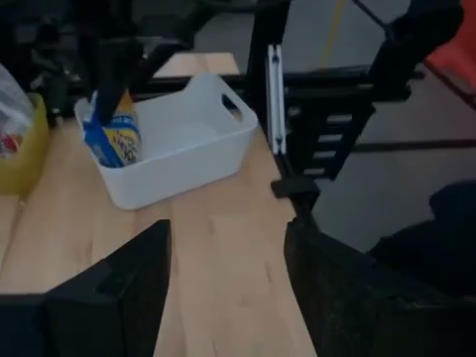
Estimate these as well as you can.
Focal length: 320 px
Is the blue-and-yellow noodle packet at pixel (114, 134) on the left or right of the gripper as seen in the photo? Left
Report the depth value at the blue-and-yellow noodle packet at pixel (114, 134). 35.4 cm
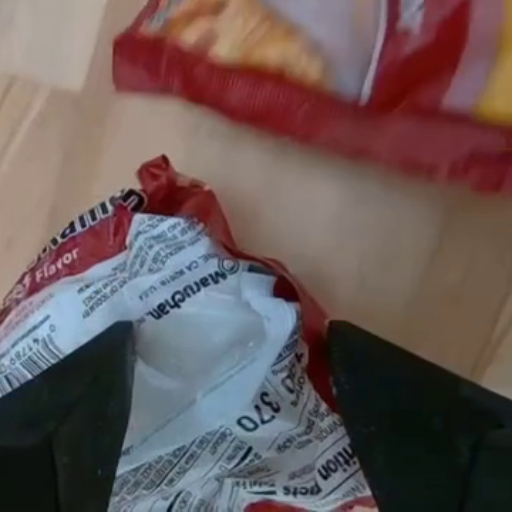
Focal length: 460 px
Is the silvery-red packet at pixel (167, 354) on the left or right of the gripper as seen in the photo? Left
Report the depth value at the silvery-red packet at pixel (167, 354). 10.3 cm
